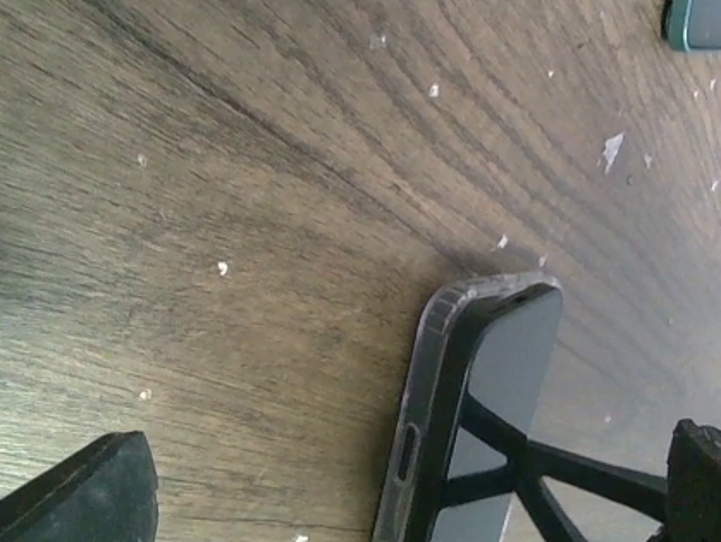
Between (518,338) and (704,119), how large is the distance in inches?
8.15

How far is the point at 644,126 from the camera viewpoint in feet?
0.92

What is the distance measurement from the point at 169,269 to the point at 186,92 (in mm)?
34

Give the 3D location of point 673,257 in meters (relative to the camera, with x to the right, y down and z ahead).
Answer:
(0.175, -0.008, 0.366)

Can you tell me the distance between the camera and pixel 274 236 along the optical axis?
0.15 meters

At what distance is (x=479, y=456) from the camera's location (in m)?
0.21

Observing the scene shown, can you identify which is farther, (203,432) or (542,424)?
(542,424)

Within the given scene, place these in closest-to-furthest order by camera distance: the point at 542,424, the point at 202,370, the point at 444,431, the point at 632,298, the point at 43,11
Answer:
the point at 43,11 < the point at 202,370 < the point at 444,431 < the point at 542,424 < the point at 632,298

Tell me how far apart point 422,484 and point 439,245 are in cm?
7.0

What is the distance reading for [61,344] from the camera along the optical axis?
123mm

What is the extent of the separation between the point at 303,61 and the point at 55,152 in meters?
0.05

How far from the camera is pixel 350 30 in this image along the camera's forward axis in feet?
0.48

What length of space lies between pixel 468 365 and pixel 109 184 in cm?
10.8

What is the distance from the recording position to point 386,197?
173 mm

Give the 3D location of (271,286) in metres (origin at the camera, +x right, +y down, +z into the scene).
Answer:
(-0.020, 0.003, 0.154)

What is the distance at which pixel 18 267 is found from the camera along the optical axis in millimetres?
113

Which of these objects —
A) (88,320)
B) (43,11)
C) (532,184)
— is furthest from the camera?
(532,184)

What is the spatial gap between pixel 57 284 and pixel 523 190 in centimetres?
15.1

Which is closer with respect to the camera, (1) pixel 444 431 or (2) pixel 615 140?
(1) pixel 444 431

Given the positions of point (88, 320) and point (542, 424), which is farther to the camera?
point (542, 424)

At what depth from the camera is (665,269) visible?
0.36 metres

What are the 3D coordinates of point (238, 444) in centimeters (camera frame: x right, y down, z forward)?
(-2.8, 4.1, 16.4)

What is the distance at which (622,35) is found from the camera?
0.783ft
